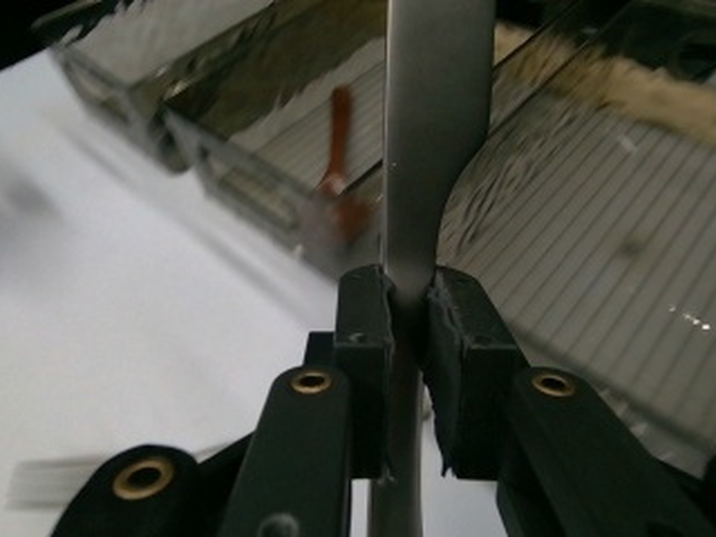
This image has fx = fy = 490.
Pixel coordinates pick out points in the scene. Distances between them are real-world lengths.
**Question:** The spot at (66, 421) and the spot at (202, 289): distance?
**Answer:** About 10.1 centimetres

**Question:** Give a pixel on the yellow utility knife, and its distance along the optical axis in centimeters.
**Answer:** Not in this picture

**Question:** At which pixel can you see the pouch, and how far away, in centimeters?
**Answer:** Can't see any pouch

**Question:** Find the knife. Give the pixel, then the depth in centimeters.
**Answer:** (435, 124), 8.6 centimetres

